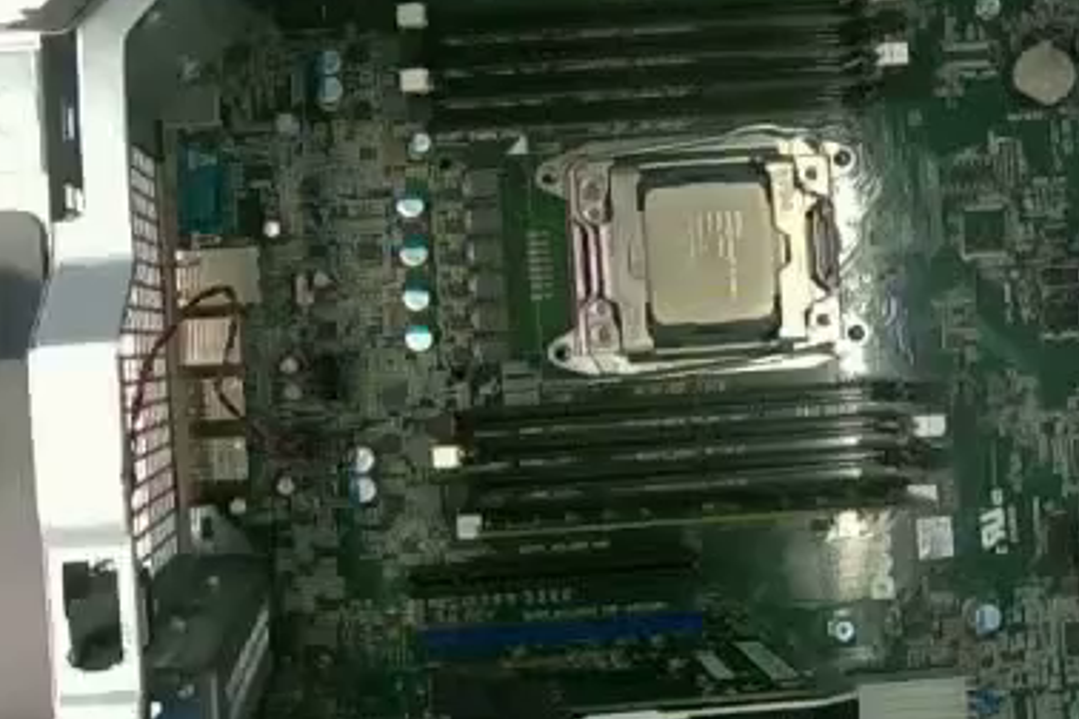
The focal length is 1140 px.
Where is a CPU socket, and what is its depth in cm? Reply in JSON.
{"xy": [703, 243], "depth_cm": 35.3}
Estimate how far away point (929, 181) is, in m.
0.36
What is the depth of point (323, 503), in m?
0.35
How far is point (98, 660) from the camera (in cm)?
20.4
